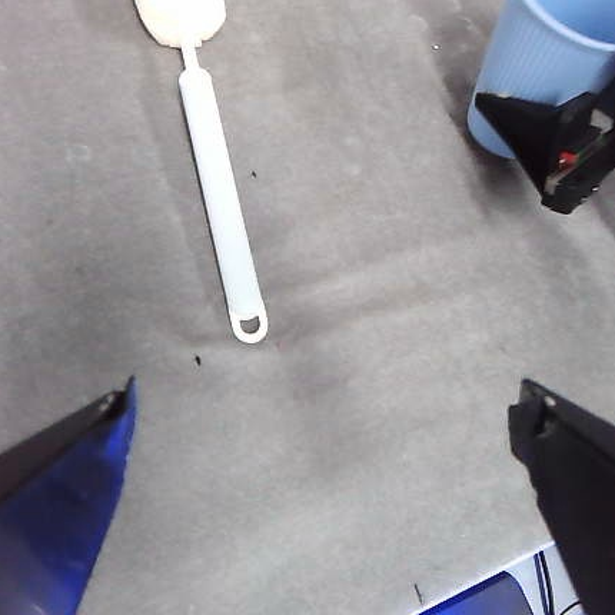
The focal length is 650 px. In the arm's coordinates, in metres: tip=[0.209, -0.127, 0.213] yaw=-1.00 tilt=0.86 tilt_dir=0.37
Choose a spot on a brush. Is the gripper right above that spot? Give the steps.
Brush: at (216, 185)
Going straight down, the gripper lands at: (232, 525)
Error right in the picture ~ -0.023 m
Error up in the picture ~ 0.175 m
Picture right, in the arm's axes = (cos(yaw), sin(yaw)) = (cos(-1.00), sin(-1.00)) = (0.540, -0.841)
Picture up, in the arm's axes = (-sin(yaw), cos(yaw)) = (0.841, 0.540)
Move = error right * picture right + error up * picture up = -0.023 * (0.540, -0.841) + 0.175 * (0.841, 0.540) = (0.135, 0.114) m
New position = tip + move = (0.209, -0.127) + (0.135, 0.114) = (0.344, -0.013) m
Distance to move = sqrt(0.135**2 + 0.114**2) = 0.177 m
Lined up (within 0.02 m)? 0.177 >= 0.02, so no
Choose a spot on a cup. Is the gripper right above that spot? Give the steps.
Cup: at (561, 36)
Going straight down, the gripper lands at: (232, 525)
Error right in the picture ~ 0.145 m
Error up in the picture ~ 0.229 m
Picture right, in the arm's axes = (cos(yaw), sin(yaw)) = (cos(-1.00), sin(-1.00)) = (0.540, -0.841)
Picture up, in the arm's axes = (-sin(yaw), cos(yaw)) = (0.841, 0.540)
Move = error right * picture right + error up * picture up = 0.145 * (0.540, -0.841) + 0.229 * (0.841, 0.540) = (0.271, 0.002) m
New position = tip + move = (0.209, -0.127) + (0.271, 0.002) = (0.480, -0.125) m
Distance to move = sqrt(0.271**2 + 0.002**2) = 0.271 m
Lined up (within 0.02 m)? 0.271 >= 0.02, so no
